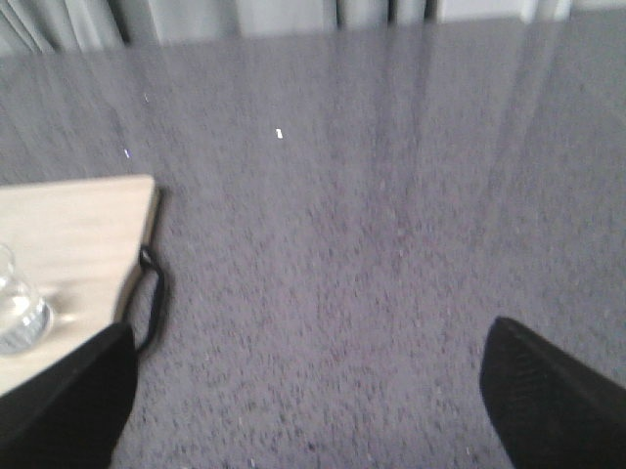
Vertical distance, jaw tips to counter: 179 millimeters
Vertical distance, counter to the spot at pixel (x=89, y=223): 18 millimeters
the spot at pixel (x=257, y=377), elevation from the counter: 0 millimeters
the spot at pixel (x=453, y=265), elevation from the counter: 0 millimeters
